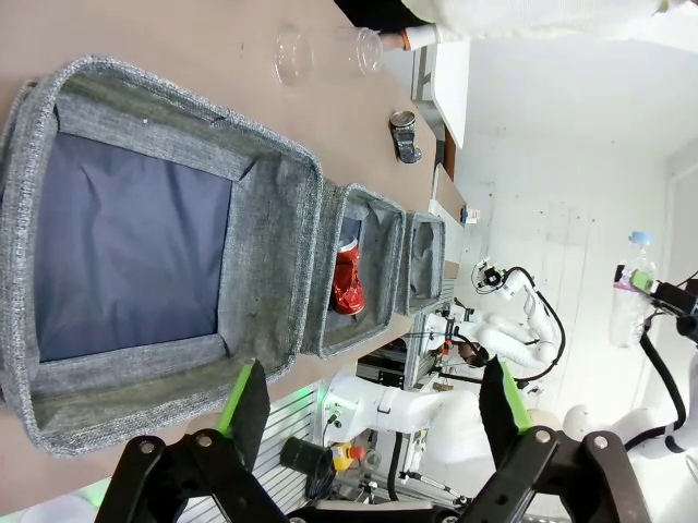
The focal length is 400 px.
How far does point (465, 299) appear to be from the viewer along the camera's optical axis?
329.4cm

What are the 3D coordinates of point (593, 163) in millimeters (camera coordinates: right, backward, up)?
(2312, -3209, 995)

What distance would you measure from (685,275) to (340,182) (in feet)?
11.118

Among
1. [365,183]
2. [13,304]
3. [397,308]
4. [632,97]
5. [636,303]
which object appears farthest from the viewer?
[632,97]

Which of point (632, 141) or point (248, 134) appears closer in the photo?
point (248, 134)

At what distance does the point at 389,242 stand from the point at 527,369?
1.783 m

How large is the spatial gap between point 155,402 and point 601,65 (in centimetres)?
322.4

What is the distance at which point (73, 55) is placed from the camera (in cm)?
20.2

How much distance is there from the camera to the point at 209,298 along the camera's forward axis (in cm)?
38.1

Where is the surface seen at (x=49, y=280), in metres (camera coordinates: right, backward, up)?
(-0.212, -0.218, -0.009)

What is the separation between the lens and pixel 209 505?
1.994 ft

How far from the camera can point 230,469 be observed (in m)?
0.086

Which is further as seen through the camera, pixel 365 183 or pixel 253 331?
pixel 365 183

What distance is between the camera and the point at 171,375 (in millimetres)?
335

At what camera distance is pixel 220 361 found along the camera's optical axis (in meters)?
0.394

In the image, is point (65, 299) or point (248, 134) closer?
point (65, 299)

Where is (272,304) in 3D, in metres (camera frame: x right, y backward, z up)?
(-0.085, -0.409, -0.039)

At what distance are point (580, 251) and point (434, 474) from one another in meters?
2.360

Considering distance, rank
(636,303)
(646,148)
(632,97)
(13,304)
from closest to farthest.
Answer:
(13,304)
(636,303)
(632,97)
(646,148)

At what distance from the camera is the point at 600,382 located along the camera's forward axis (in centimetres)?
308.7

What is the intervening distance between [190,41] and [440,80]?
104.1cm

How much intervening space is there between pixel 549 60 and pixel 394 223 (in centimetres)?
271.9

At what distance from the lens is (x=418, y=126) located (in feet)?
3.167
